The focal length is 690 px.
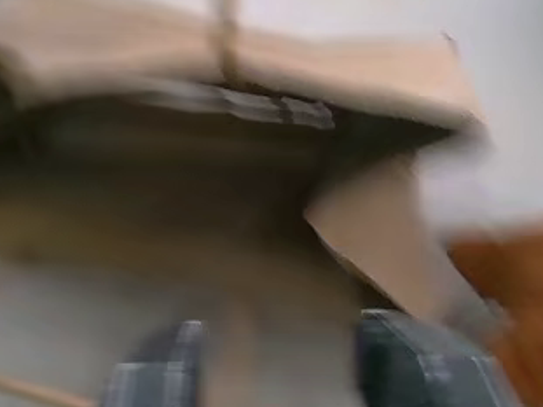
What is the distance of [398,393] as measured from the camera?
83 millimetres

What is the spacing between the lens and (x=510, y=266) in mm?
250

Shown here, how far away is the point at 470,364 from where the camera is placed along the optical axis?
7.8cm

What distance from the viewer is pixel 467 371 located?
3.01 inches
